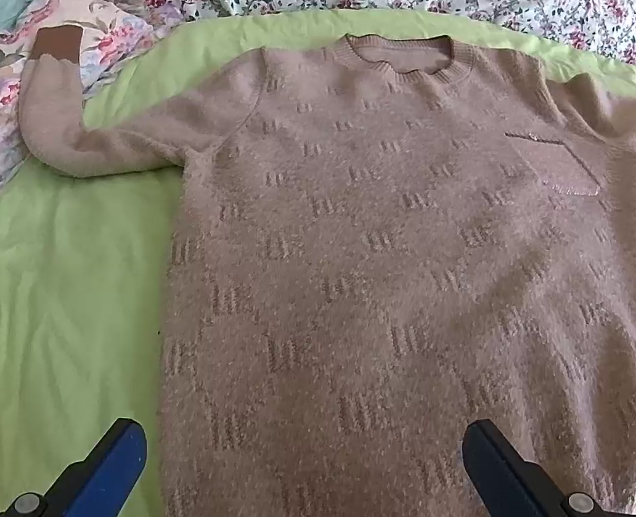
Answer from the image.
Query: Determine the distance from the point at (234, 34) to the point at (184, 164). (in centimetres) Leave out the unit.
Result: 29.9
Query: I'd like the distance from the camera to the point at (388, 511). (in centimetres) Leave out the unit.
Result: 13.6
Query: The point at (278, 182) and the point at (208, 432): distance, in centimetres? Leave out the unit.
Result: 18.4
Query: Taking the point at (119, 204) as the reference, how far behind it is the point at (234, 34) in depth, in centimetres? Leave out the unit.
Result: 17.9
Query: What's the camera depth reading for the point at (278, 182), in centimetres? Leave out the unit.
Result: 27.9
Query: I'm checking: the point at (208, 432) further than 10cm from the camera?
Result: Yep
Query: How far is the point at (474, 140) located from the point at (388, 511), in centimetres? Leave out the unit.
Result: 30.3
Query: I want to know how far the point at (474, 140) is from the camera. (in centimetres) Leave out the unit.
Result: 31.4
